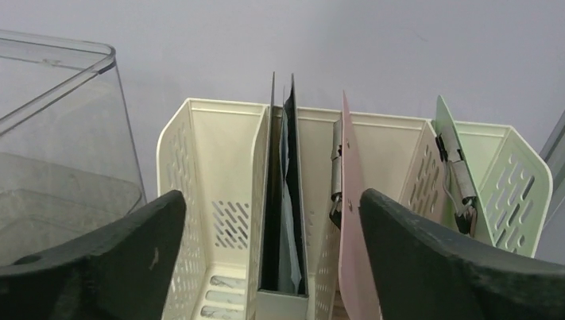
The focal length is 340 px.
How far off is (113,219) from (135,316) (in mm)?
277

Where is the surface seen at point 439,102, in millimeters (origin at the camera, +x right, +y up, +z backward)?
(140, 51, -309)

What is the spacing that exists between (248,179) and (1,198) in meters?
0.23

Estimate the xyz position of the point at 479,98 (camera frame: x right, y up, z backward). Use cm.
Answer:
(21.8, 6.8, -38.2)

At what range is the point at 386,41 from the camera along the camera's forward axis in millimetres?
366

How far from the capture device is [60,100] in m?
0.24

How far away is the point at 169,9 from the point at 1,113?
0.22m

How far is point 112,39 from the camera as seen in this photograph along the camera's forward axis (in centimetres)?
41.7

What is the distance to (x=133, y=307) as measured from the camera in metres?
0.09

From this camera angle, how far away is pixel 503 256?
0.08 meters

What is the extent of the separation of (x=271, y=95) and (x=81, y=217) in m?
0.24

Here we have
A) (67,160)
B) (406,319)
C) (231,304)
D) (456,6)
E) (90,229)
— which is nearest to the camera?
(406,319)

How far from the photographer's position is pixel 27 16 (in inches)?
16.50

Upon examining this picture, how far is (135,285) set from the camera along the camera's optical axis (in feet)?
0.30

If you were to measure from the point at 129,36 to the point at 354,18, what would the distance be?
268 millimetres

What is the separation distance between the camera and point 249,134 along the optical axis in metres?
0.36

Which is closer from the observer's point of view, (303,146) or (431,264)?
(431,264)

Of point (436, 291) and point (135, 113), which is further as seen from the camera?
point (135, 113)

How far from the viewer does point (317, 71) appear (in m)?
0.40

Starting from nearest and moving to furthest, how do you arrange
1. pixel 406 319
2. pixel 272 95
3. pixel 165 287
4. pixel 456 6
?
pixel 406 319, pixel 165 287, pixel 456 6, pixel 272 95

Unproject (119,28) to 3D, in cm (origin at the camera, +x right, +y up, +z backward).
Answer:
(-19.8, 16.0, -40.7)

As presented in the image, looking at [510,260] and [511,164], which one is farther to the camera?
[511,164]

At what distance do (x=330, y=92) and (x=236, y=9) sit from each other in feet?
0.47
